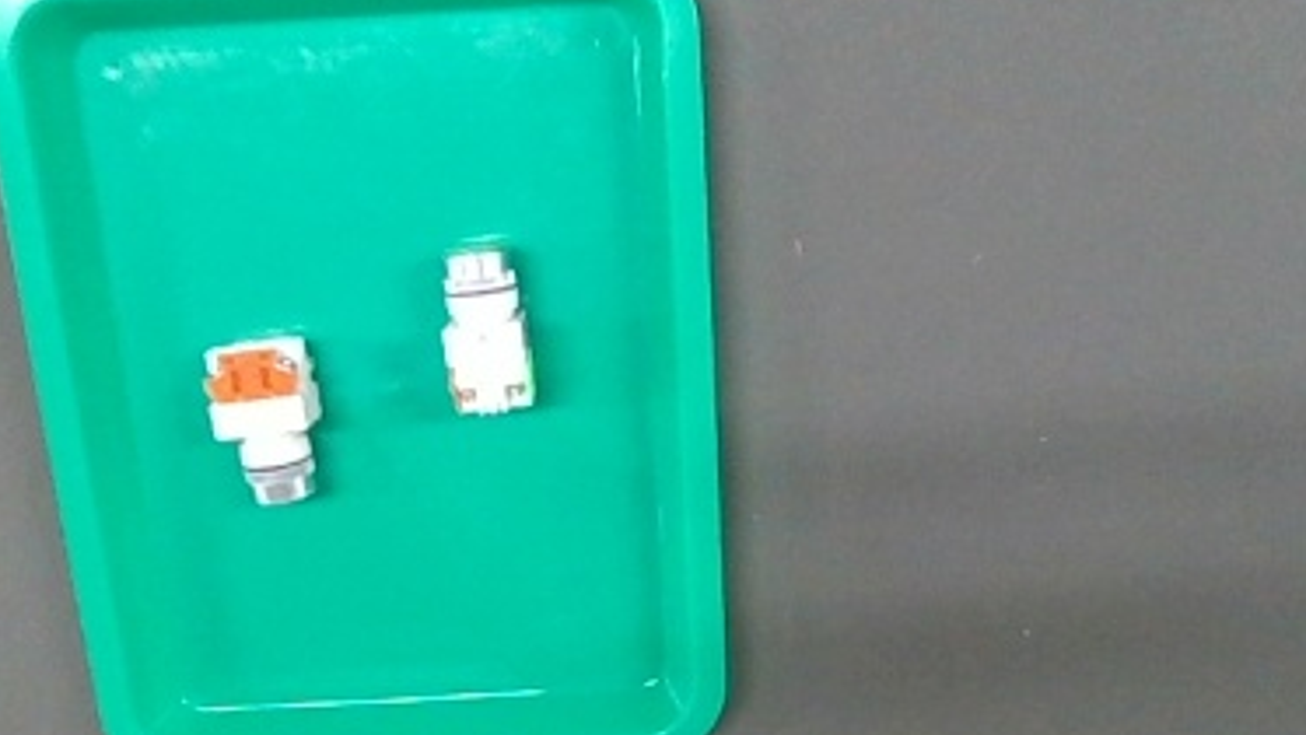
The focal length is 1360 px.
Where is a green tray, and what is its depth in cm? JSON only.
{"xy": [257, 141], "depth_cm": 52.7}
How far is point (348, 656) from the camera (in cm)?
59.1
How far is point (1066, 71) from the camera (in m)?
0.526
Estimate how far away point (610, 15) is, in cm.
51.4
